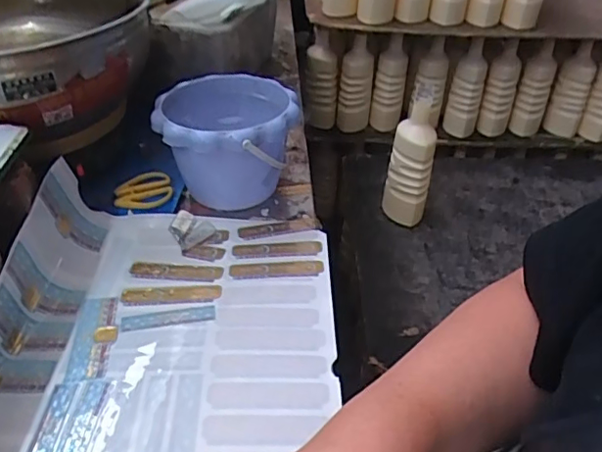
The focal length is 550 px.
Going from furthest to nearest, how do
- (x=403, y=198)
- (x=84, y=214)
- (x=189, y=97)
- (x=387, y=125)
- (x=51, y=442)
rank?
1. (x=387, y=125)
2. (x=403, y=198)
3. (x=189, y=97)
4. (x=84, y=214)
5. (x=51, y=442)

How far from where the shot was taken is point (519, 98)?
4.403 ft

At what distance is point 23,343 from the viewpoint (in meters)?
0.46

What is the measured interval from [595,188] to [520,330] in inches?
39.38

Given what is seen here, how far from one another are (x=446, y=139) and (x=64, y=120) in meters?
0.99

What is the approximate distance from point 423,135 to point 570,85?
0.61m

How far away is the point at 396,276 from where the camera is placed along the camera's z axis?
2.956 ft

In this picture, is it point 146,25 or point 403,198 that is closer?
point 146,25

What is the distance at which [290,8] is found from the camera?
40.70 inches

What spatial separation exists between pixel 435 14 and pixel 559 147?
19.32 inches

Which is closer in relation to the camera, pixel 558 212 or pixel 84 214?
pixel 84 214

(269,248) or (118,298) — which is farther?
(269,248)

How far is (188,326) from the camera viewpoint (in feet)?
1.58

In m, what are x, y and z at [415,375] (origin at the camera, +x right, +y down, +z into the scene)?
(0.063, 0.082, 0.301)

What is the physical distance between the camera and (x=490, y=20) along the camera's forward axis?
3.953 feet

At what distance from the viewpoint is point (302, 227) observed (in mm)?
595

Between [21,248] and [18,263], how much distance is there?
13 mm

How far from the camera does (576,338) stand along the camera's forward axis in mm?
276

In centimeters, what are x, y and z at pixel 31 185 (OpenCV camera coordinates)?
(-24.1, -3.6, 48.9)

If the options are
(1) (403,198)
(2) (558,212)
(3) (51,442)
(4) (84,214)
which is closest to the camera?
(3) (51,442)

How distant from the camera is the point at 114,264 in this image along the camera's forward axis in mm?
548

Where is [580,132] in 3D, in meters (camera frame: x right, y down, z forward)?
(0.691, -0.229, 1.351)

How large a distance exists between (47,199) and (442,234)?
0.70 metres
